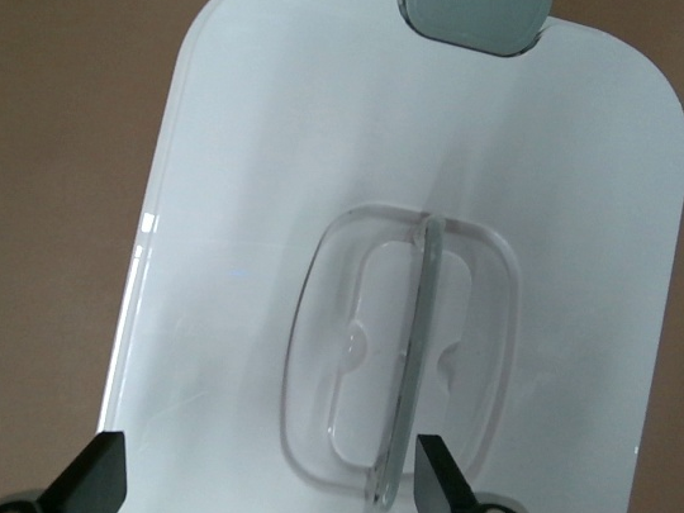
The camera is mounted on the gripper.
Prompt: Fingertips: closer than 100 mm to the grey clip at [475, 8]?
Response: No

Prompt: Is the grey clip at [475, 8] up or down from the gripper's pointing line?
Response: Up

